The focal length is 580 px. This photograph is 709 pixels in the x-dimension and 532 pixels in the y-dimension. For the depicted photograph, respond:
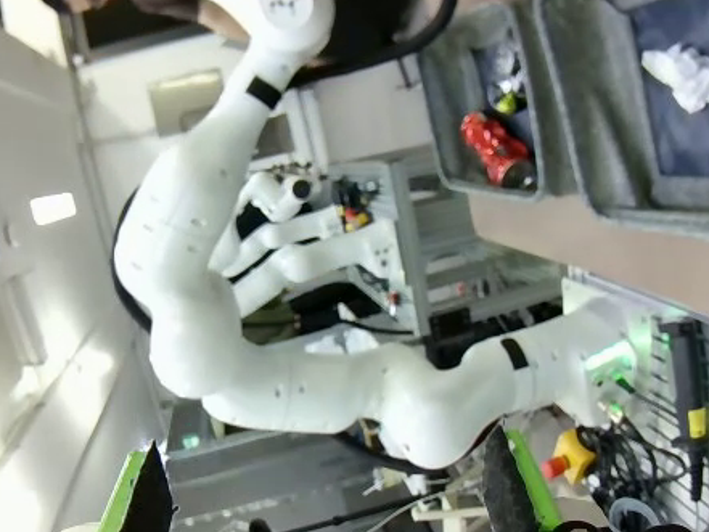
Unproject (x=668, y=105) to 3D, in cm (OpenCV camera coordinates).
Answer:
(28.0, -14.3, 45.7)

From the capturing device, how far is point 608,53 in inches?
19.41

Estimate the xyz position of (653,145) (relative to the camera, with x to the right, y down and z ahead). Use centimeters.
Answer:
(27.8, -11.3, 48.9)

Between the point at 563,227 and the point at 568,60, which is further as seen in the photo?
the point at 563,227

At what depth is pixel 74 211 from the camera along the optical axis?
14.433 feet

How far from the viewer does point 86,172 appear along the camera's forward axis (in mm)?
4979

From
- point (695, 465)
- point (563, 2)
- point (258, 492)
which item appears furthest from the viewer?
point (258, 492)

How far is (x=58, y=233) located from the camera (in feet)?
12.728

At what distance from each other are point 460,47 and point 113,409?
4007mm

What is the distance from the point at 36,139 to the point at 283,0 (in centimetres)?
399.3

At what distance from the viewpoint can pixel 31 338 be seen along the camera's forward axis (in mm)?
2850

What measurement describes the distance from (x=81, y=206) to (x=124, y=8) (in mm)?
2139

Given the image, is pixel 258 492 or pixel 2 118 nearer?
pixel 2 118

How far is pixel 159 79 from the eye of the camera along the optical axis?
5.259 meters

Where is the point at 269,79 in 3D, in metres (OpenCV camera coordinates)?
(-0.087, -0.198, 0.596)

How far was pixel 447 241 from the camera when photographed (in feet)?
7.378

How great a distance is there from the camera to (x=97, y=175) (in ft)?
17.424

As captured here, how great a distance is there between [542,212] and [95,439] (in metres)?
3.505

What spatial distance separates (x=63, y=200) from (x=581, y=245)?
4306 millimetres

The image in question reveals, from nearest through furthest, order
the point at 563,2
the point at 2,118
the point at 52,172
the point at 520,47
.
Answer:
the point at 563,2
the point at 520,47
the point at 2,118
the point at 52,172

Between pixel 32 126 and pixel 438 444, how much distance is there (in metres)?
4.113

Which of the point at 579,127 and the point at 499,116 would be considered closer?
the point at 579,127

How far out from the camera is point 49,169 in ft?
13.058
